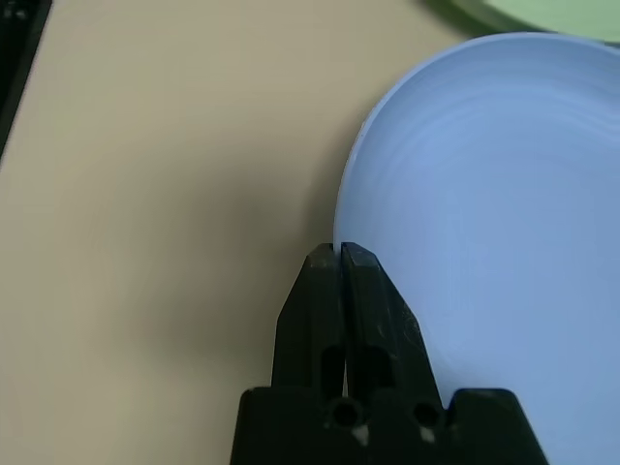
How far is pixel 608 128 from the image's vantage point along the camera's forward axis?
0.535 feet

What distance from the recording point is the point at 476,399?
66 mm

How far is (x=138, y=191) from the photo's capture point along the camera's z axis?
6.62 inches

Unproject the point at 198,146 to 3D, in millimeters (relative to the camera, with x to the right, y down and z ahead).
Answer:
(-51, -40, 174)

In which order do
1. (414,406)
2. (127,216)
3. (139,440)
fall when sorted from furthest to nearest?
(127,216) > (139,440) > (414,406)

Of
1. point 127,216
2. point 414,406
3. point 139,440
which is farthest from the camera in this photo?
point 127,216

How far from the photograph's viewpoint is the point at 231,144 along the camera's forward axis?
0.175 metres

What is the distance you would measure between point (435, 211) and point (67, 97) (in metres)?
0.175

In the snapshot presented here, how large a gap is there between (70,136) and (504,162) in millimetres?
193

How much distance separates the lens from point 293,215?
169 mm

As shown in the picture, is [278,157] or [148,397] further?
[278,157]

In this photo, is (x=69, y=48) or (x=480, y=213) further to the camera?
(x=69, y=48)

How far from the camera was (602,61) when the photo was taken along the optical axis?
154 mm

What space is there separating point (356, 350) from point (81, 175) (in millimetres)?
151

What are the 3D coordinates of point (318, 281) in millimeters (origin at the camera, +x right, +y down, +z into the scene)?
(2, 12, 99)

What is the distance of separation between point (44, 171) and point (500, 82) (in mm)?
203

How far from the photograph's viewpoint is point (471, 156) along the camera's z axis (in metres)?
0.159

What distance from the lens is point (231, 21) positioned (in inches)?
7.44

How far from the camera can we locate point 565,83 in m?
0.161

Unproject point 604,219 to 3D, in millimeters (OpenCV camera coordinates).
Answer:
(125, -6, 160)

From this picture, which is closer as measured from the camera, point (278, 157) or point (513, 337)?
point (513, 337)

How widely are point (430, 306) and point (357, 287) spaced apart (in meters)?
0.066

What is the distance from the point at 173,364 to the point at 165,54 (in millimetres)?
143
